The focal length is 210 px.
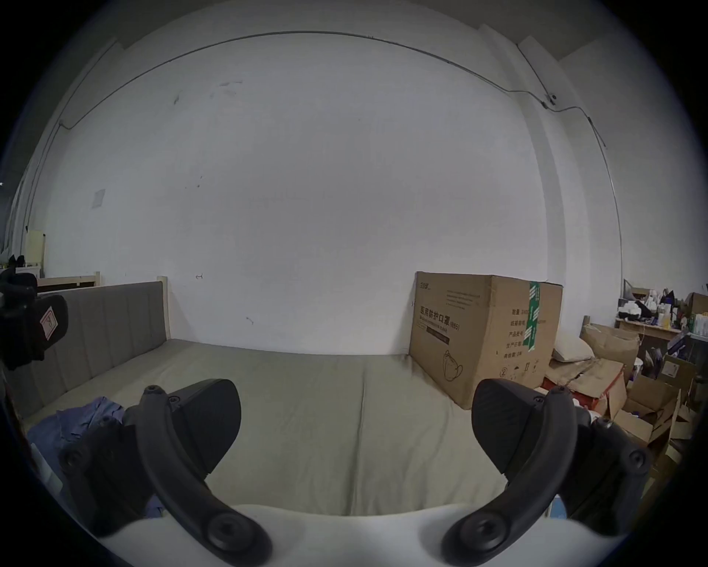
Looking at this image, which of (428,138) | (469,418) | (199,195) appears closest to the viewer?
(469,418)

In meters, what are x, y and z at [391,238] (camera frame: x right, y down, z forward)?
(0.210, -0.256, 1.156)

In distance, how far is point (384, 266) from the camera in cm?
116.1

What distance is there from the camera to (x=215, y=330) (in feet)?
3.366

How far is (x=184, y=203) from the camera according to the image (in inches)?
37.12

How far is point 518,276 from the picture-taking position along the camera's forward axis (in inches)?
51.01

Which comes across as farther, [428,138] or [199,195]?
[428,138]

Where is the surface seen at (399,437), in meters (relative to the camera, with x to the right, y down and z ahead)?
(0.133, 0.444, 0.491)

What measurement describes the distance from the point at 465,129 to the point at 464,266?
1.082 m

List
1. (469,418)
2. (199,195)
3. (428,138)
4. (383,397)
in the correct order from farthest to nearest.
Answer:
(428,138)
(199,195)
(383,397)
(469,418)

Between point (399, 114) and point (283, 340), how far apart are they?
5.341 feet

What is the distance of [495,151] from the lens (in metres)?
1.201

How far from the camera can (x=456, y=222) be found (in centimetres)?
120.3

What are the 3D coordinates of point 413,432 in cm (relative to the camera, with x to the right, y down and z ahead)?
(17.8, 44.8, 51.3)

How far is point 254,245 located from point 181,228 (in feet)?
1.708

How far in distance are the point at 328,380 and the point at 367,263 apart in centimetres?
63.8

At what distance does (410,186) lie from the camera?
3.776 ft

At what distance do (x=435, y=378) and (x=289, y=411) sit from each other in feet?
2.123

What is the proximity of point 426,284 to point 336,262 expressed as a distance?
492mm

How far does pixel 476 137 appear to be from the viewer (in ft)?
3.864

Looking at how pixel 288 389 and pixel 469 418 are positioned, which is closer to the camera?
pixel 469 418

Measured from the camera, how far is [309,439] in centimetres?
46.6

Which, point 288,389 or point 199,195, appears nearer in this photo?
point 288,389
